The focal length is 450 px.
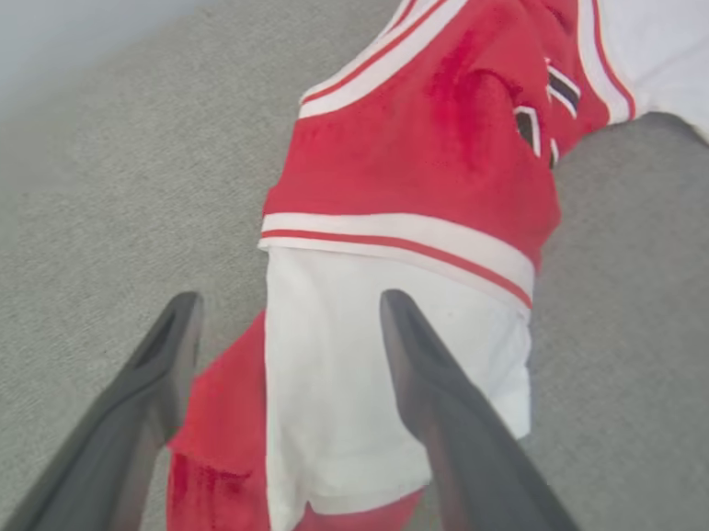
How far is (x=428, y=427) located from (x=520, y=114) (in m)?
0.152

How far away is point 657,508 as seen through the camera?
0.645 ft

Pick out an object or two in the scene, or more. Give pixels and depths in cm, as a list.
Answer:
- garment (422,158): 18.6 cm

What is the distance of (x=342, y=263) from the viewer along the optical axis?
185 mm

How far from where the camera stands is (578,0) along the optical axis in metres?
0.251

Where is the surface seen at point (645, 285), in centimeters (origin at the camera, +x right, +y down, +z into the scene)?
(13.6, 0.9, 22.2)

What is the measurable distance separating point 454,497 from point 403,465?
0.368 feet

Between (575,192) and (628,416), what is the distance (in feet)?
0.357

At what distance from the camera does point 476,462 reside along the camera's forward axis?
2.64 inches

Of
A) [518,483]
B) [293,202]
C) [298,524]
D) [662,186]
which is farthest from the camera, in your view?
[662,186]

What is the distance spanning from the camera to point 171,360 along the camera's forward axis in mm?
79

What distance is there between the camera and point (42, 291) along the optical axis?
0.762ft

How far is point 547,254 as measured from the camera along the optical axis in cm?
22.6

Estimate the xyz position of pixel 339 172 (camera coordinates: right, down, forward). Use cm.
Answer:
(-0.7, -4.2, 20.3)

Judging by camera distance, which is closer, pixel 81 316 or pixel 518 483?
pixel 518 483

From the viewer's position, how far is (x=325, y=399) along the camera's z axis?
0.173 meters

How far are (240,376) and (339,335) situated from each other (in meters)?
0.047

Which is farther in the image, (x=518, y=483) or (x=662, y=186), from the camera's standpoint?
(x=662, y=186)
